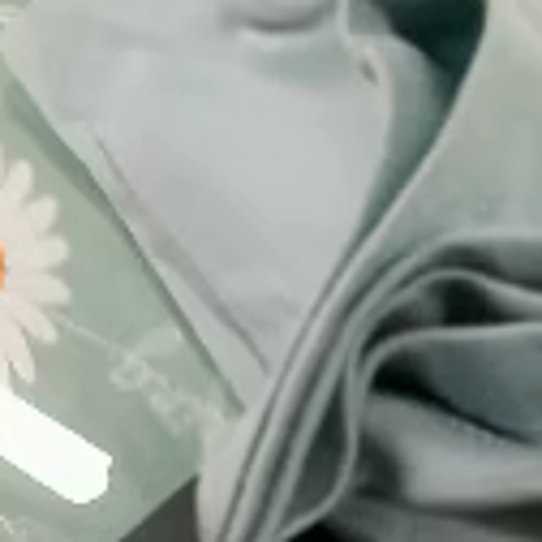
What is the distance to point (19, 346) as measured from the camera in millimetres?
471

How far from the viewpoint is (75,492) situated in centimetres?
46.2

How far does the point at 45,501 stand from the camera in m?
0.476

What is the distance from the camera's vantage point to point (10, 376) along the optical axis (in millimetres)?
478

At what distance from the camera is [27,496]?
483mm

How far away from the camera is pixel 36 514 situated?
0.481 m

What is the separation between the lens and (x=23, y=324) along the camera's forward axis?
0.468m

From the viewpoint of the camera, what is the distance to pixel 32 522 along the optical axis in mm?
484
